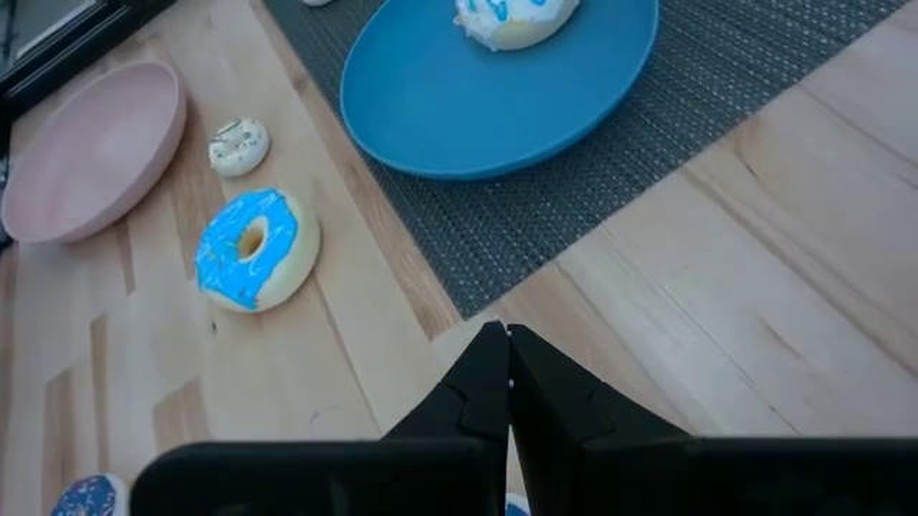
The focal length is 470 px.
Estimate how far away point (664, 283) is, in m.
0.22
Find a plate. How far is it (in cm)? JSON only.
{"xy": [461, 112], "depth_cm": 30.0}
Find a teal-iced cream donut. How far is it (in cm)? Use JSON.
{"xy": [256, 252], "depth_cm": 27.5}
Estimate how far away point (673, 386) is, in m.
0.20
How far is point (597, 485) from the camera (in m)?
0.05
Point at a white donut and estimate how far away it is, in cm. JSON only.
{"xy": [240, 142], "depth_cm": 35.2}
